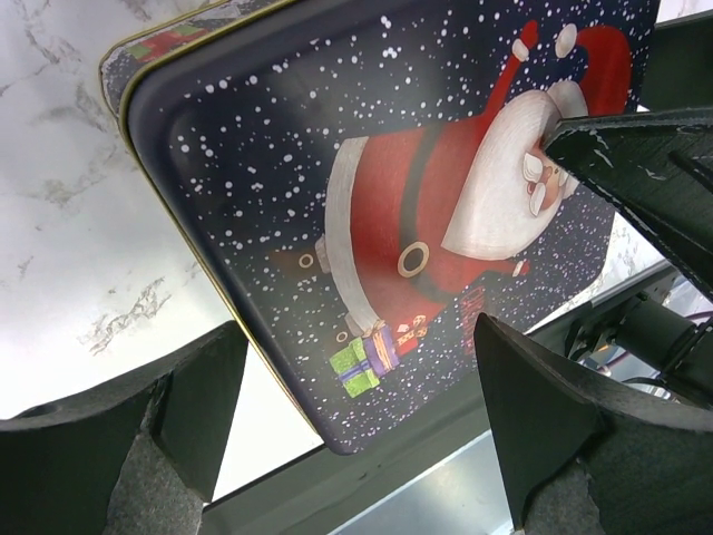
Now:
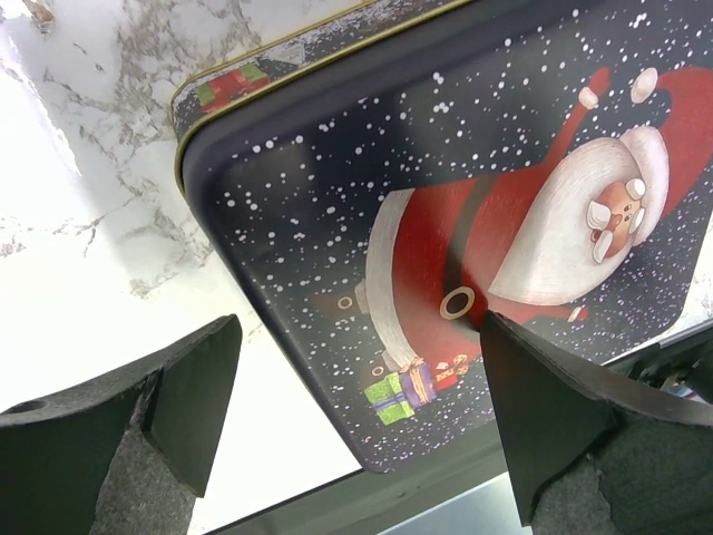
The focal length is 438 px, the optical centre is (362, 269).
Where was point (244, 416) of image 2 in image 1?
hidden
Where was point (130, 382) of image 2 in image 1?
on the gripper
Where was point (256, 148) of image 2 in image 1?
moved
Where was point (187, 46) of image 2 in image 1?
out of view
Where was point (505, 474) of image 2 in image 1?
[466, 447]
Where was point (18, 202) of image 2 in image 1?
out of view
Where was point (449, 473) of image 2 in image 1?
[410, 448]
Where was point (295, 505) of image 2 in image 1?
[250, 493]
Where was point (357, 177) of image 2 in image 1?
moved
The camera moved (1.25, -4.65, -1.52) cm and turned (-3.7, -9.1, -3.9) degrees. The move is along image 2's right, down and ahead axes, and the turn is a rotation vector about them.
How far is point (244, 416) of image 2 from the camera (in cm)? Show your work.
In image 1: hidden, so can't triangulate
Depth by eye ≈ 23.1 cm
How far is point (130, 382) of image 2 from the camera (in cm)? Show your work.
In image 1: it moves with the camera, so can't triangulate
Depth by eye ≈ 8.7 cm
